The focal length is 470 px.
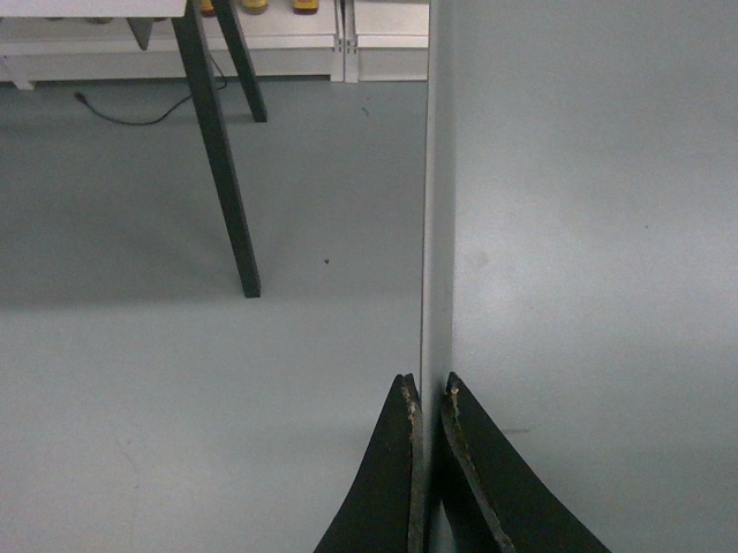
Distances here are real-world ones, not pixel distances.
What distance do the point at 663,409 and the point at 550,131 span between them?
2.97 inches

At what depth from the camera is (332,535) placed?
61 mm

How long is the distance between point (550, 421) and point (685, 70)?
0.364ft

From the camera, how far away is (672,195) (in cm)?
12.1

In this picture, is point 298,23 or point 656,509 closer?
point 656,509

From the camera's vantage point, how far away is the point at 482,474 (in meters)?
0.071

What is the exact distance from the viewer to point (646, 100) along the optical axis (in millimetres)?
130

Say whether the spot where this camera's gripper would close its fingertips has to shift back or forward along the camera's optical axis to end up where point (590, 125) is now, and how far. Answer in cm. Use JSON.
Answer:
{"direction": "forward", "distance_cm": 2.6}

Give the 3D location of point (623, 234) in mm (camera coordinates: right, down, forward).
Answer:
(61, -13, 117)

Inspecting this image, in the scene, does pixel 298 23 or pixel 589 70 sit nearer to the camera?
pixel 589 70

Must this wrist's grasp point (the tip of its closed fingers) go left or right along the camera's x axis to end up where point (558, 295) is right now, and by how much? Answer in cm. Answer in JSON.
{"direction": "right", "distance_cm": 3.4}

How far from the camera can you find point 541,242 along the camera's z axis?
0.116 meters

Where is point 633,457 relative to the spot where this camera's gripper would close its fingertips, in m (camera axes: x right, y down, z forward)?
(0.047, 0.016, 0.002)

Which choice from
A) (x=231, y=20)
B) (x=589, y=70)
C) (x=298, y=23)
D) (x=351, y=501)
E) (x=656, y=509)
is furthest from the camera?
(x=298, y=23)

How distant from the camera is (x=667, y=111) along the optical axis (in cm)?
12.9

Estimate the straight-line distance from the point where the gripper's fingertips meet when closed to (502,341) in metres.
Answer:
0.023

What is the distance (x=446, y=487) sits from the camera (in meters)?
0.087

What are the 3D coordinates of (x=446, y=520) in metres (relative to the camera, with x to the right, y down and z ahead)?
(0.013, 0.045, 0.089)

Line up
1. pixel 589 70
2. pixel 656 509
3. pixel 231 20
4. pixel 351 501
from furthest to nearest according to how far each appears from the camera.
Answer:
pixel 231 20 > pixel 589 70 > pixel 656 509 > pixel 351 501

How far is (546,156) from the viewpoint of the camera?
12.4cm

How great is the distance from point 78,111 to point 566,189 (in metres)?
1.567

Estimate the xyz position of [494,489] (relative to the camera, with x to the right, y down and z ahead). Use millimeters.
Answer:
(17, 30, 68)

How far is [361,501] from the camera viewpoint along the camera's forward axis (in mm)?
66

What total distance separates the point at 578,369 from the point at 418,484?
53 mm

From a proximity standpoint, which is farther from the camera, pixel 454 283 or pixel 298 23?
pixel 298 23

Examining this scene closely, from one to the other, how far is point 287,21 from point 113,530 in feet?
4.077

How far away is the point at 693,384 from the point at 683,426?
10mm
